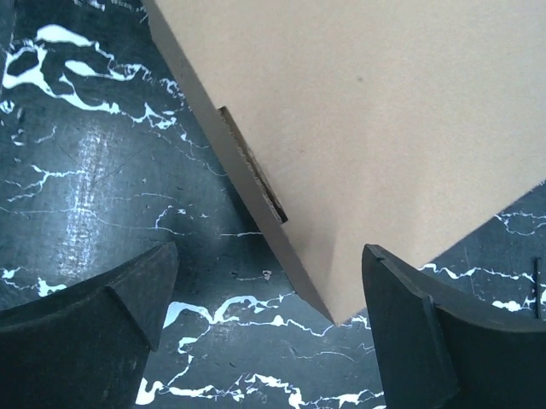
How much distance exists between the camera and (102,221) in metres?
0.214

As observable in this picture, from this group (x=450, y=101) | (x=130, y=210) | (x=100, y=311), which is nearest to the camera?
(x=100, y=311)

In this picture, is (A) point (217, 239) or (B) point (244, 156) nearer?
(B) point (244, 156)

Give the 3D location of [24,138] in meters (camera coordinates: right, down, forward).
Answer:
(-0.135, -0.036, 0.204)

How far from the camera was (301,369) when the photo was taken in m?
0.246

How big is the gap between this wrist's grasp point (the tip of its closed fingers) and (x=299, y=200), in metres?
0.037

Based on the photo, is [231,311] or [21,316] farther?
[231,311]

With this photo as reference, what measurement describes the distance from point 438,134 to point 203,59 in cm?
12.4

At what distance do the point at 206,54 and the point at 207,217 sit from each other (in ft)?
0.322

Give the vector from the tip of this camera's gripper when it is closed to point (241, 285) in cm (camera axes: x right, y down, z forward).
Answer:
(-1.8, 3.2, 8.5)

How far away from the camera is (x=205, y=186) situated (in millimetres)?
227

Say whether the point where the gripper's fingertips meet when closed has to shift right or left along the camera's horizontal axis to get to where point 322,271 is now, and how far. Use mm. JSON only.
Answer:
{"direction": "right", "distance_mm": 26}

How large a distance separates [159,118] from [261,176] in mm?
85

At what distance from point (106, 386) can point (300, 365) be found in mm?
176

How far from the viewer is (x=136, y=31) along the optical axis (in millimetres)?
214

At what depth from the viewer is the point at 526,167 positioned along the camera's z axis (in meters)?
0.208

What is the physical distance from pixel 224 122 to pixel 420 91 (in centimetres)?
10.3

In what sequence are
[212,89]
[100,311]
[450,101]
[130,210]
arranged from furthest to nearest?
[130,210] → [450,101] → [212,89] → [100,311]

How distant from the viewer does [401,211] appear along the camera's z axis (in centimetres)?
18.9

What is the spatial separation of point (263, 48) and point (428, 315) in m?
0.137

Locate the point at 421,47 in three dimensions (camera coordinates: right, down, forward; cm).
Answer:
(7.7, -8.2, 18.9)

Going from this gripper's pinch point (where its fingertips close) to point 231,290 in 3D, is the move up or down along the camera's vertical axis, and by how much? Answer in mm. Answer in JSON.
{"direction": "down", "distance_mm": 35}

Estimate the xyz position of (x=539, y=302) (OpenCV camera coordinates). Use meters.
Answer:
(0.218, 0.080, 0.291)

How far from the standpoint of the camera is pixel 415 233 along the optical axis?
191 millimetres

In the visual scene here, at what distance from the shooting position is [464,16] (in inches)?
7.65

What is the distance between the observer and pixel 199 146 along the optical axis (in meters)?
0.225

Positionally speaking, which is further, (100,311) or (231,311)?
(231,311)
